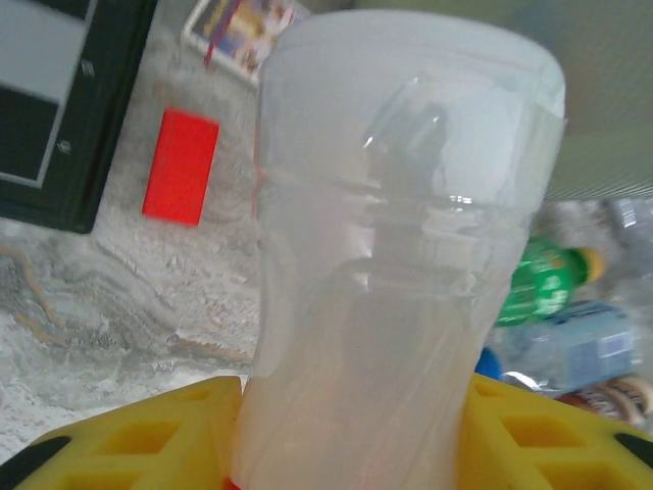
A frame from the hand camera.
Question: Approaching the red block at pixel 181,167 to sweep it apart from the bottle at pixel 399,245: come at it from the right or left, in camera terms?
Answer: right

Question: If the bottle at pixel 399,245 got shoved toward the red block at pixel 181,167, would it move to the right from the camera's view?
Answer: no

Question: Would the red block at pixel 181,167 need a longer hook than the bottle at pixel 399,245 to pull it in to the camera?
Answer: yes

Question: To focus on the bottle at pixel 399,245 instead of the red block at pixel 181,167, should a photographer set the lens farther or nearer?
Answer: nearer

